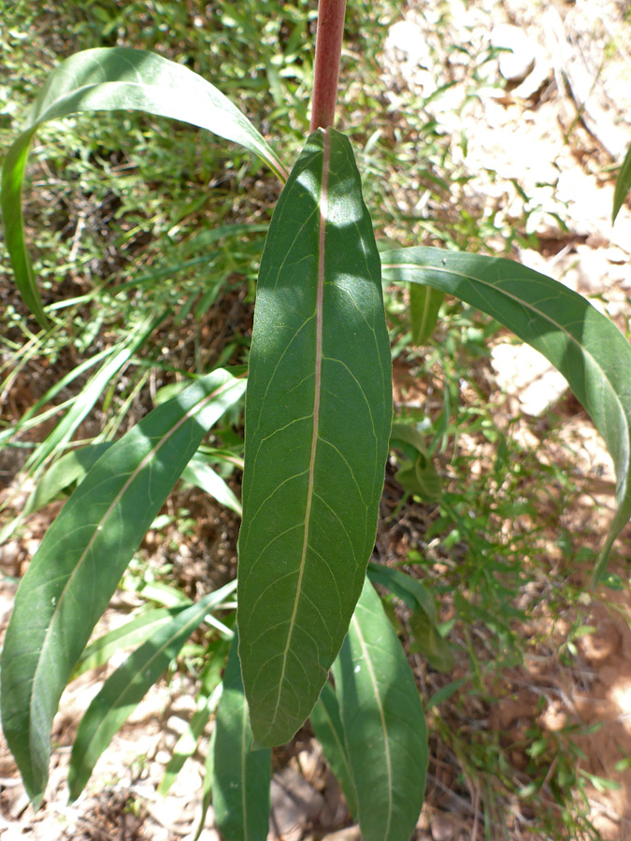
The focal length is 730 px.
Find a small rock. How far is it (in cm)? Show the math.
Position in the image: (513, 51)
Edges: (504, 23), (523, 80)
Apparent size = √((523 - 504)² + (80 - 23)²) = 60 px
Actual size ≈ 4.4 cm
Depth = focal length · actual size / apparent size = 730 · 4.4 / 60 = 53.5 cm
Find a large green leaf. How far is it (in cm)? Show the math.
Position in the image: (312, 437)
Edges: (284, 741), (331, 129)
Apparent size = √((331 - 284)² + (741 - 129)²) = 614 px
Actual size ≈ 15.9 cm
Depth = focal length · actual size / apparent size = 730 · 15.9 / 614 = 18.9 cm
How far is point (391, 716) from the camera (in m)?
0.284
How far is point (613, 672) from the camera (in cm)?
46.2
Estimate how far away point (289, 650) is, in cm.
19.2
